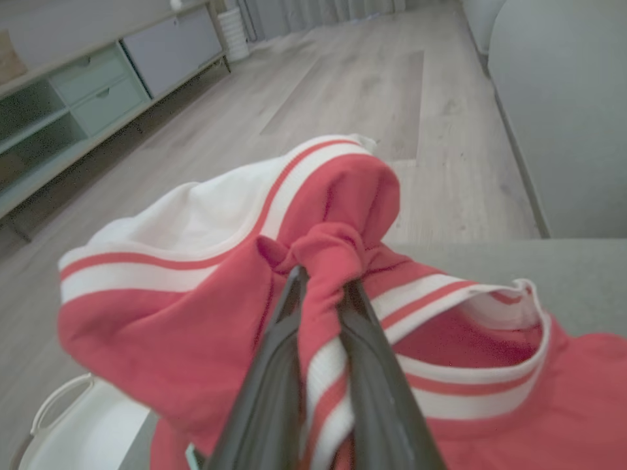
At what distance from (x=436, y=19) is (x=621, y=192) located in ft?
8.39

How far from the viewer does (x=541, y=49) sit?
692 mm

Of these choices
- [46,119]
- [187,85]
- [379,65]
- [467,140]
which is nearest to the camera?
[467,140]

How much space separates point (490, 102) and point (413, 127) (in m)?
0.33

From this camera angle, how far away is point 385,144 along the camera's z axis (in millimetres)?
1197

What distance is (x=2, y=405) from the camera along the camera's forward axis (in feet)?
2.47

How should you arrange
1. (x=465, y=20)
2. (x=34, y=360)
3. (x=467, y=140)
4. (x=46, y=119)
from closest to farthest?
1. (x=34, y=360)
2. (x=467, y=140)
3. (x=46, y=119)
4. (x=465, y=20)

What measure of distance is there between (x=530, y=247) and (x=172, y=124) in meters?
2.12

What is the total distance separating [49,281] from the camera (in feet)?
3.56

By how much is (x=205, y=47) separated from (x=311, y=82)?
3.020 feet

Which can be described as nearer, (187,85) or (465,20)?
(465,20)

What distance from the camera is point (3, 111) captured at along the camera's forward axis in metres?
1.41

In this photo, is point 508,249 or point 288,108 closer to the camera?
point 508,249

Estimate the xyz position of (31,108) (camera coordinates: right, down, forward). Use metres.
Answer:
(-1.297, -0.584, 1.472)

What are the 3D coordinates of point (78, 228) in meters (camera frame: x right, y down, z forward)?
(-0.959, -0.028, 1.311)

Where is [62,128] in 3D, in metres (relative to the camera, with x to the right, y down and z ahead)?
(-1.192, -0.508, 1.530)

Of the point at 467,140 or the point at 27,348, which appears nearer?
the point at 27,348

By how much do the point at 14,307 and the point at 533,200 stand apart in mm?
1519

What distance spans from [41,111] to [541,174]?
6.427 feet

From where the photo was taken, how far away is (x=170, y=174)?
146.2 centimetres

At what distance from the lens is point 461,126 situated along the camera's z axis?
3.818 feet

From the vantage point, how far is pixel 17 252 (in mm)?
1291

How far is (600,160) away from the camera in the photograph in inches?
16.57
